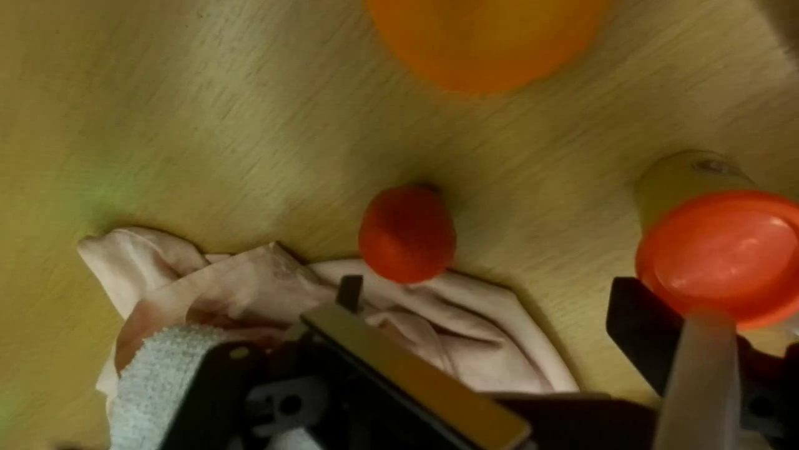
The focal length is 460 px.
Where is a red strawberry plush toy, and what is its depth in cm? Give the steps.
Location: (407, 234)
Endpoints: (393, 188), (418, 282)
Size in the image = √((418 - 393)² + (282 - 188)²) = 97 px
Actual size ≈ 4.3 cm
Depth = focal length × actual size / size in the image = 460 × 4.3 / 97 = 20.4 cm
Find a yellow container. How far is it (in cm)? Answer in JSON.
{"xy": [718, 256], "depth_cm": 14.6}
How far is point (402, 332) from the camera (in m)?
0.23
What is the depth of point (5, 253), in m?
0.35
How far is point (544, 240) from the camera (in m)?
0.22
